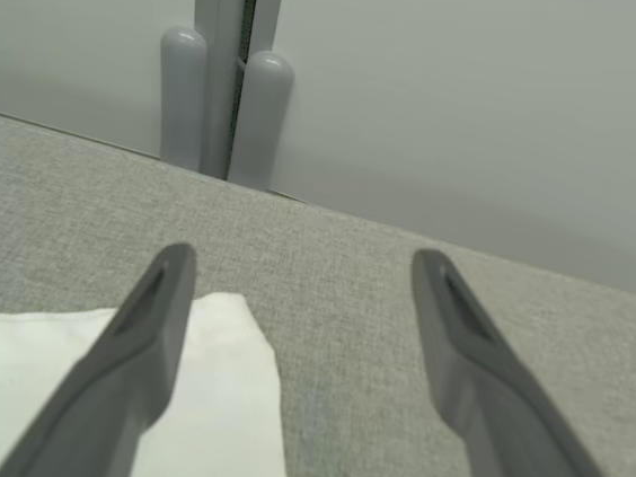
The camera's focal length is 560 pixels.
How much distance separates the camera from pixel [214, 308], in centimeters? Answer in a sentence.
Answer:
From the look of it, pixel [214, 308] is 17.0 centimeters from the camera.
how far between pixel [224, 239] and pixel [214, 308]
(in centimeters) Answer in a sentence.
Answer:
Pixel [214, 308] lies at a distance from pixel [224, 239] of about 3.1 centimeters.
Tell me the distance between the camera and pixel [309, 403]. (in centimeters) Answer in a sentence.
Answer:
From where the picture was taken, pixel [309, 403] is about 15.8 centimeters away.
